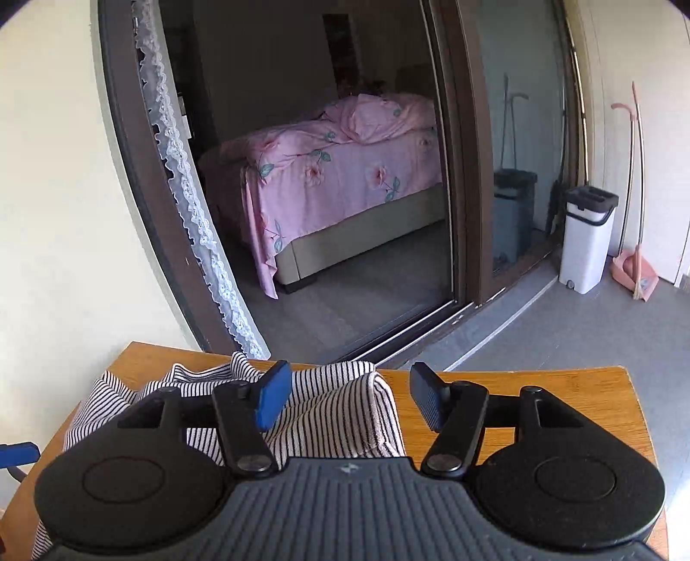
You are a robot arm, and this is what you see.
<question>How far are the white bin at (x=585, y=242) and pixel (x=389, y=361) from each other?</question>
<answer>85 centimetres or so.</answer>
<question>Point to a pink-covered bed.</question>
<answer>(x=337, y=173)</answer>
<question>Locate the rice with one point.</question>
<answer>I don't see any rice in this image.</answer>
